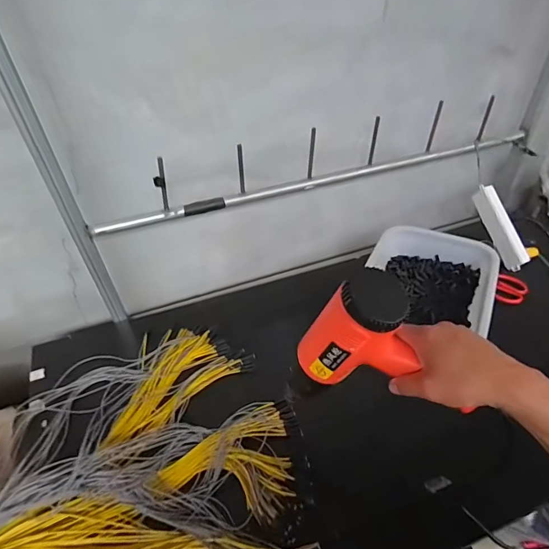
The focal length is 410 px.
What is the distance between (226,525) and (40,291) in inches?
22.30

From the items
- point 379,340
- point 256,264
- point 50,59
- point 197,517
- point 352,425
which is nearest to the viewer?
point 379,340

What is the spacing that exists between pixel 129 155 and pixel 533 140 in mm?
880

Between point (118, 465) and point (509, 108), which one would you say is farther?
point (509, 108)

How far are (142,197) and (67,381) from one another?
1.167 feet

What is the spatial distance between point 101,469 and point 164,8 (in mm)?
693

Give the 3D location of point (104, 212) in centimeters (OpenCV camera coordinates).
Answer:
(-30.1, -10.6, 75.1)

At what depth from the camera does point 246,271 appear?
0.952 m

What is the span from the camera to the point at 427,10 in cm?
72.0

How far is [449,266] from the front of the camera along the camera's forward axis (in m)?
0.884

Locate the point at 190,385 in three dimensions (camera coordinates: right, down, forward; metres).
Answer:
(-0.146, 0.198, 0.707)

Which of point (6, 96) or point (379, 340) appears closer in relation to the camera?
point (379, 340)

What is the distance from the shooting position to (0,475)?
23.63 inches

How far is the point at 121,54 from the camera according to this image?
654 millimetres

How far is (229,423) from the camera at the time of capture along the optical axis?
2.051 ft

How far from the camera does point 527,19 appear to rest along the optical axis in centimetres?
81.8

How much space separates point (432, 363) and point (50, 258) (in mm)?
714

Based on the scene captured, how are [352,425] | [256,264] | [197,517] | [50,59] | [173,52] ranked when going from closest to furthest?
[197,517]
[50,59]
[173,52]
[352,425]
[256,264]

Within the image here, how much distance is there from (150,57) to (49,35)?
13.6 cm

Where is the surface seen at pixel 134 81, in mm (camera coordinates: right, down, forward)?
(-219, -299, 677)

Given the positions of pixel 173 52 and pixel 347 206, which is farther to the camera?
pixel 347 206

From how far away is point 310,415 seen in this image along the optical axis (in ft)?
2.871

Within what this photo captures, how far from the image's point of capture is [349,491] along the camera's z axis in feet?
2.675
